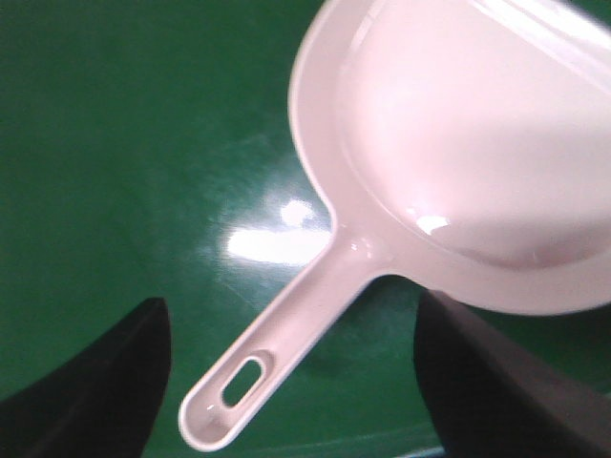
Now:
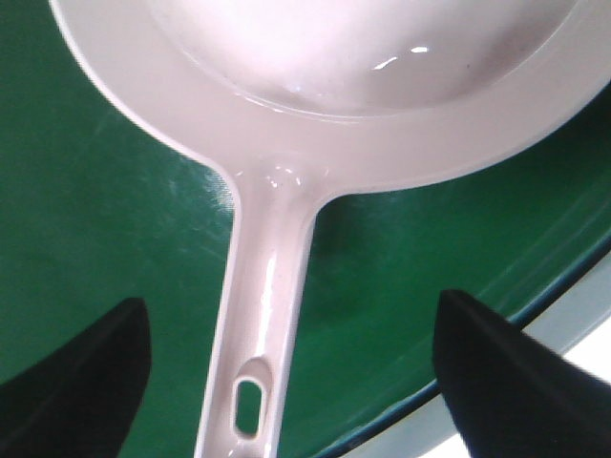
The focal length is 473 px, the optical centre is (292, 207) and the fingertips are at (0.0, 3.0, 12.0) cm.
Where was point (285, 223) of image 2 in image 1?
[346, 273]
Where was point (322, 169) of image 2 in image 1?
[389, 255]
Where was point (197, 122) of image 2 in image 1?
[331, 179]
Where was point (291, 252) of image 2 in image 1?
[340, 293]
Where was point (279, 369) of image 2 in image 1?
[282, 370]
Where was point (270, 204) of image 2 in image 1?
[344, 256]
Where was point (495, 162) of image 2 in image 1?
[503, 311]
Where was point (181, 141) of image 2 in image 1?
[320, 183]
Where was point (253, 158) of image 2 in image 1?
[355, 224]
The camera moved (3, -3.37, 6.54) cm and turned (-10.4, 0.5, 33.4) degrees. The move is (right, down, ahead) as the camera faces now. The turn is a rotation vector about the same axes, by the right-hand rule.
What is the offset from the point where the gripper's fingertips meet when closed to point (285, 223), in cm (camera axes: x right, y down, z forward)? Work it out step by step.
Same point in image 1: (346, 273)
Lens distortion: small
With the camera's turn undone = (346, 273) rotated by (10.4, -0.5, -33.4) degrees = (345, 152)
Disparity in y = 152 - 223 = -71 px
Pixels from centre = 152 - 207 = -55 px
Depth = (focal length * move down - pixels from centre * move ahead) / disparity = (473 * (-3.37) - (-55) * 6.54) / (-71) = (-1594.01 - (-359.7)) / (-71) = -1234.31 / (-71) = 17.4 cm
Right of the camera = (x - centre x) * depth / focal length = (285 - 292) * 17.4 / 473 = -0.3 cm
Down from the camera = (y - centre y) * depth / focal length = (223 - 207) * 17.4 / 473 = 0.6 cm
From the fingertips = (right, down, depth) - fingertips = (-0.3, 0.6, 17.4) - (0.0, 3.0, 12.0) = (-0.3, -2.4, 5.4) cm
Between the fingers? no
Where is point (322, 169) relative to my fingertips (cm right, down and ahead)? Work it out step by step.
Same point in image 1: (389, 255)
Lens distortion: small
With the camera's turn undone = (389, 255) rotated by (10.4, -0.5, -33.4) degrees = (372, 113)
Disparity in y = 113 - 169 = -56 px
Pixels from centre = 113 - 207 = -94 px
Depth = (focal length * move down - pixels from centre * move ahead) / disparity = (473 * (-3.37) - (-94) * 6.54) / (-56) = (-1594.01 - (-614.76)) / (-56) = -979.25 / (-56) = 17.5 cm
Right of the camera = (x - centre x) * depth / focal length = (322 - 292) * 17.5 / 473 = 1.1 cm
Down from the camera = (y - centre y) * depth / focal length = (169 - 207) * 17.5 / 473 = -1.4 cm
From the fingertips = (right, down, depth) - fingertips = (1.1, -1.4, 17.5) - (0.0, 3.0, 12.0) = (1.1, -4.4, 5.5) cm
Between the fingers? no
